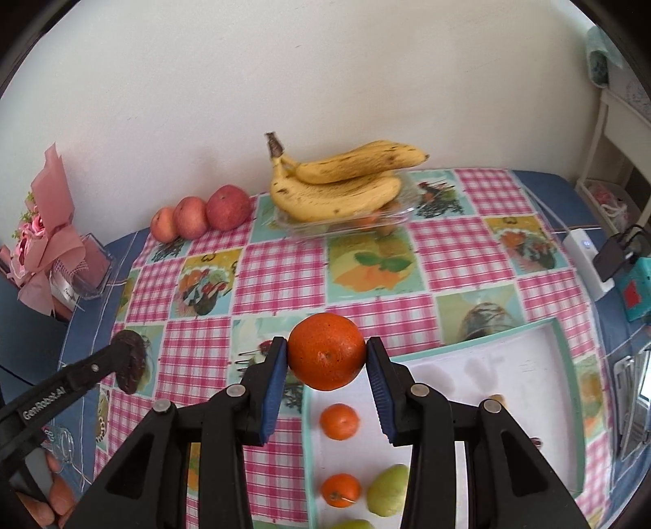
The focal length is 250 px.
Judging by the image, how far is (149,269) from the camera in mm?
400

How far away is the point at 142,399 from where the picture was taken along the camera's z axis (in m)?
0.261

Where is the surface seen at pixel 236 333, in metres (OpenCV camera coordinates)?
(-0.110, 0.068, 0.293)

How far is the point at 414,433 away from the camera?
2.42 inches

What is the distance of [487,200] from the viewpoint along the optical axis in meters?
0.337

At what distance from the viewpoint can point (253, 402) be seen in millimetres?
71

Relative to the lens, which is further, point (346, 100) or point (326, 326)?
point (346, 100)

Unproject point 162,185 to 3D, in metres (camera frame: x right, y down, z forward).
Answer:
(-0.339, -0.197, 0.414)

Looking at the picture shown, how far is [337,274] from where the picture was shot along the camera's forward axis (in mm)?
307

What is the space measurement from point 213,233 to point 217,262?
0.085 m

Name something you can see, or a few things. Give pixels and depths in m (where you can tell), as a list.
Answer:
- dark fruit (132, 360): 0.142 m
- white tray (564, 362)
- glass jar (61, 448)
- green pear (389, 490)
- teal box (635, 293)
- white power strip (586, 261)

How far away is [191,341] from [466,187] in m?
0.494

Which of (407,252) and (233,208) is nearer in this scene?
(407,252)

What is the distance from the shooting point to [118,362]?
0.133 m

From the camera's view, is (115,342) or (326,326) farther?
(115,342)

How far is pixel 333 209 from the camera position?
29.2cm

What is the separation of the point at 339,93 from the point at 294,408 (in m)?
0.422

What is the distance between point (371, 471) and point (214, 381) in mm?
205
